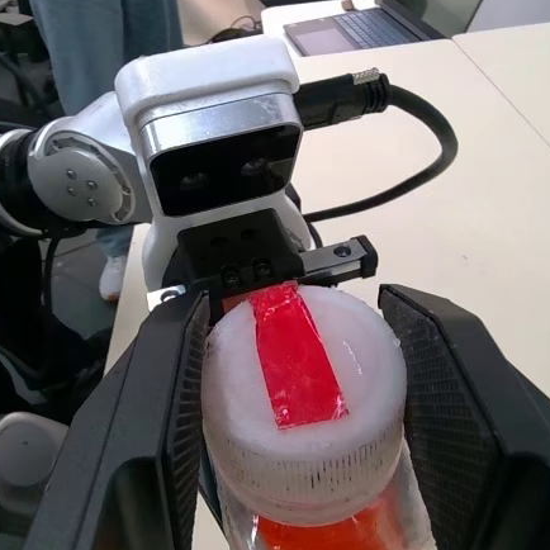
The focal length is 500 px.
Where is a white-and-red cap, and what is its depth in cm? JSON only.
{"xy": [281, 408], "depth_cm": 8.0}
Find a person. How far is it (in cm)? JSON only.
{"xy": [99, 29], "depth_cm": 102.0}
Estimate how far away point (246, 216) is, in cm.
16.2
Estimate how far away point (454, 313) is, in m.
0.080
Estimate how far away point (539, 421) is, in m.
0.061
